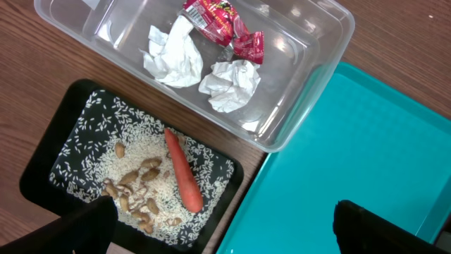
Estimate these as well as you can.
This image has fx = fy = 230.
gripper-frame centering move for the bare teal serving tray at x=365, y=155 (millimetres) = right: 225; down: 130
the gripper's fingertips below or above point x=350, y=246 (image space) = above
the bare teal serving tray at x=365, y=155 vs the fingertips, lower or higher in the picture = higher
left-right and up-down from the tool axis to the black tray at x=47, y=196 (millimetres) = left: 271; down: 173
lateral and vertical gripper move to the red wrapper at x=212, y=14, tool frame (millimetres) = left: 20; up: 74
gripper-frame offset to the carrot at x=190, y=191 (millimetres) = left: 51; down: 154; forward: 184
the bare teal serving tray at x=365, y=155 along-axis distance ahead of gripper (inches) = 9.5
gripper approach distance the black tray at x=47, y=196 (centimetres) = 19.1
